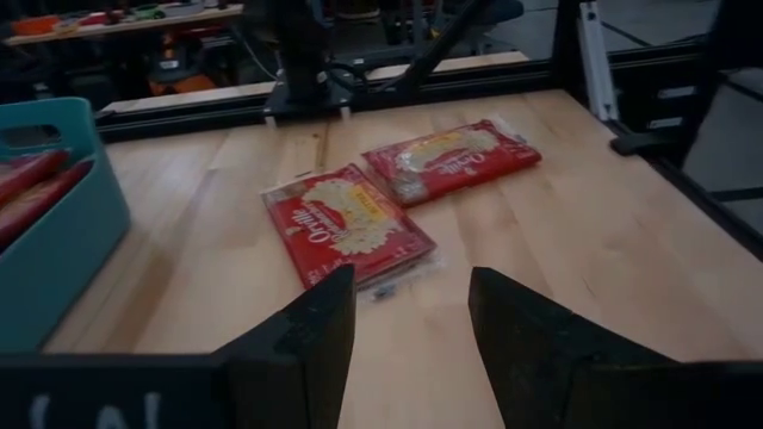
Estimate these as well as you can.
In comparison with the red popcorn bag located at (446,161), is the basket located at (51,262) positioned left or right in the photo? Left.
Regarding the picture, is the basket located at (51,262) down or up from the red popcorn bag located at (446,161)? Down.
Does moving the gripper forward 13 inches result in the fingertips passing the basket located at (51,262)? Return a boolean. True
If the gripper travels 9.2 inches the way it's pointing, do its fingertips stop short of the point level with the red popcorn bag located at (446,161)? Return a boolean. True
